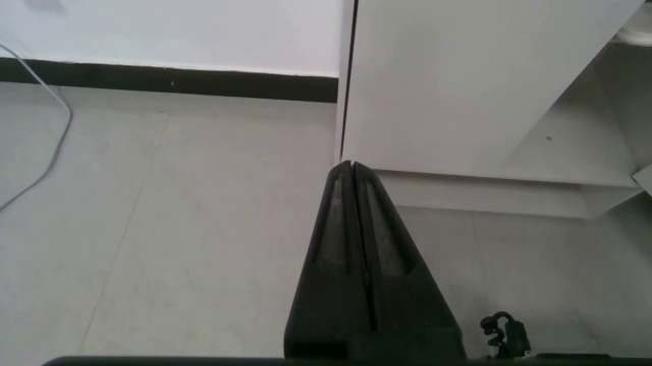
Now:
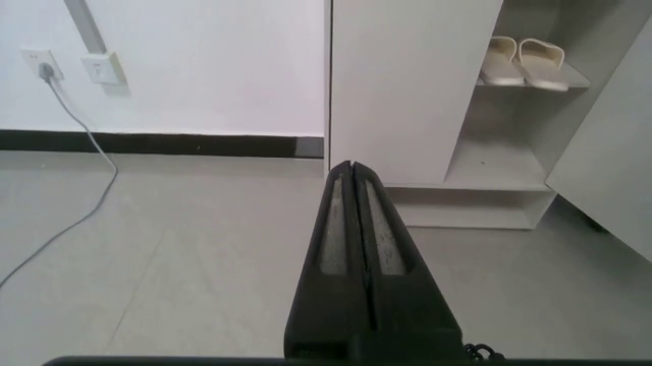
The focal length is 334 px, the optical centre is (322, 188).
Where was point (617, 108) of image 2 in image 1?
out of view
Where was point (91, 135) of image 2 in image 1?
[24, 63]
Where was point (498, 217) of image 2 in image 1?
[549, 202]
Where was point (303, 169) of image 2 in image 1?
[306, 118]
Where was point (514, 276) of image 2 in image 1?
[557, 281]
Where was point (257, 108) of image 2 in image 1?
[244, 35]
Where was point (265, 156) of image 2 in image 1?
[258, 97]
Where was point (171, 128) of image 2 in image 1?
[131, 57]
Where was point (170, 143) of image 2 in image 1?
[134, 77]
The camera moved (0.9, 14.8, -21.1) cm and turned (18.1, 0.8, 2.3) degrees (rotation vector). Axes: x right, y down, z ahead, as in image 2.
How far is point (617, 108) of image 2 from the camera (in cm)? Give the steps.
In image 1: out of view, so can't triangulate
Depth ≈ 59.4 cm
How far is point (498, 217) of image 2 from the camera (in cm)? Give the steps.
In image 1: (549, 202)
Lens distortion: small
Without the rotation = (549, 202) rotated by (-18.1, -0.8, -2.3) degrees = (558, 302)
Shift in y = 302 - 217 = 85 px
Pixels from centre = 302 - 188 = 114 px
Depth = (focal length * move down - pixels from centre * move ahead) / shift = (334 * 14.8 - 114 * (-21.1)) / 85 = (4943.2 - (-2405.4)) / 85 = 7348.6 / 85 = 86.5 cm
